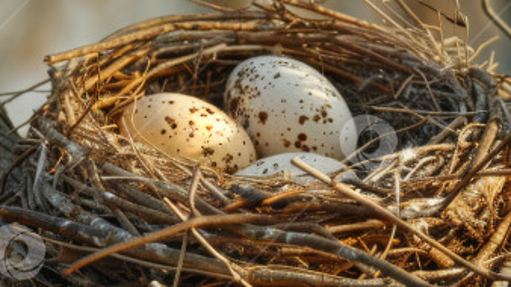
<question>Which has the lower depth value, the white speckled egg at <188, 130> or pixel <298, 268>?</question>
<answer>Pixel <298, 268></answer>
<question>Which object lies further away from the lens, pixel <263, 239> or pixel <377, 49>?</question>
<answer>Pixel <377, 49></answer>
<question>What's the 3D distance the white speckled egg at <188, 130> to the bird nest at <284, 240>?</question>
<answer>Approx. 0.078 metres</answer>
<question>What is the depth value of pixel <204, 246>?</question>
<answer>Approx. 0.242 metres</answer>
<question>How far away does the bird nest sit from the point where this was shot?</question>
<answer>Approx. 0.237 metres</answer>
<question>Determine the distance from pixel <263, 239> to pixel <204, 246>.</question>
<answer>Approx. 0.011 metres</answer>
